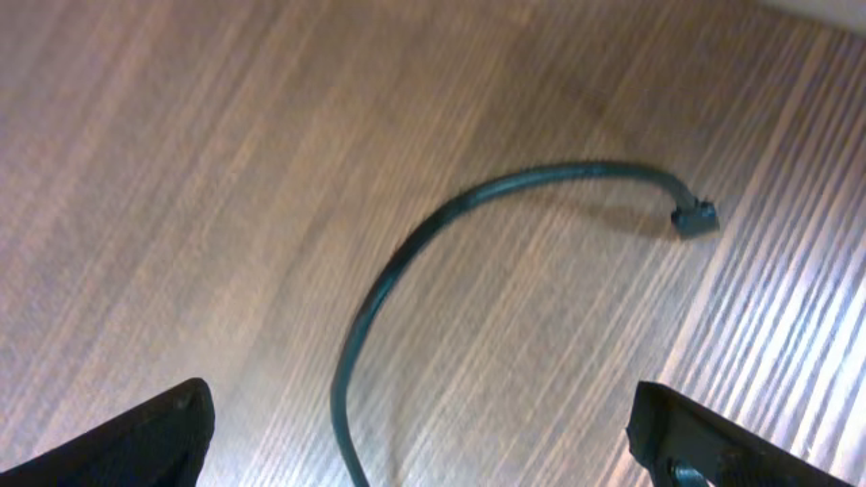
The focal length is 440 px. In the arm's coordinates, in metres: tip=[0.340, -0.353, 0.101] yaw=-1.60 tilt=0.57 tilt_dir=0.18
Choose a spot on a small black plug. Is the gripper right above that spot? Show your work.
Small black plug: at (696, 222)
Going straight down, the gripper lands at: (461, 349)
Gap right in the image ≈ 0.103 m
Gap up in the image ≈ 0.056 m
Image right, in the arm's axes = (cos(yaw), sin(yaw)) = (cos(-1.60), sin(-1.60)) = (-0.029, -1.000)
Image up, in the arm's axes = (-sin(yaw), cos(yaw)) = (1.000, -0.029)
Move = gap right × image right + gap up × image up = 0.103 × (-0.029, -1.000) + 0.056 × (1.000, -0.029) = (0.053, -0.105) m
Target = tip + move = (0.340, -0.353) + (0.053, -0.105) = (0.393, -0.458) m
Length of the move = √(0.053² + (-0.105)²) = 0.118 m
Lined up (within 0.02 m)? 0.118 ≥ 0.02, so no
